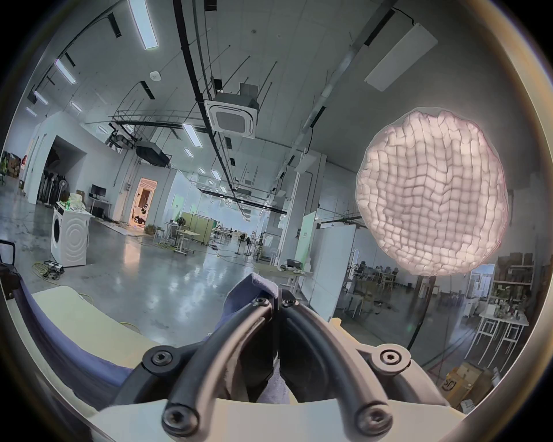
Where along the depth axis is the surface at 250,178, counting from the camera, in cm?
778.6
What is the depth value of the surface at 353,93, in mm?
2936
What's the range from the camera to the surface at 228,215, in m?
7.167
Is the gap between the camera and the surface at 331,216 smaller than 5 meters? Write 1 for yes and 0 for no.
0
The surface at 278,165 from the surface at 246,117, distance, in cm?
472.1
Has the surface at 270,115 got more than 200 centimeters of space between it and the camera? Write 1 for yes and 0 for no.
1
